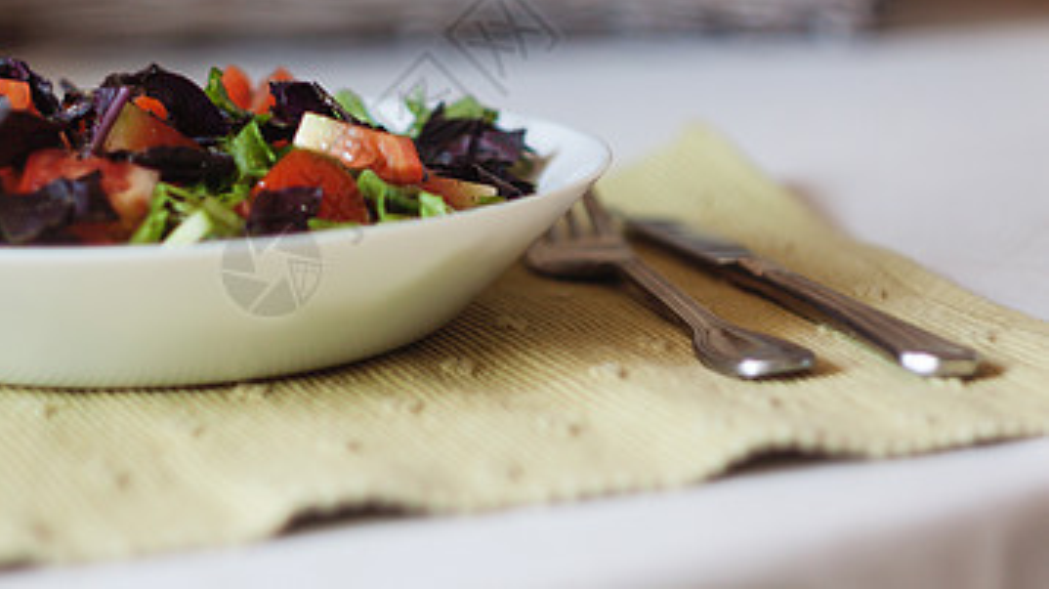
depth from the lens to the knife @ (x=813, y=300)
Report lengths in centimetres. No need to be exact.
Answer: 53 cm
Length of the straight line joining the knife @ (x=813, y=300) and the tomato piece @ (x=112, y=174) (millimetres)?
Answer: 177 mm
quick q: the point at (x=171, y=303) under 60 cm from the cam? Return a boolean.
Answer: true
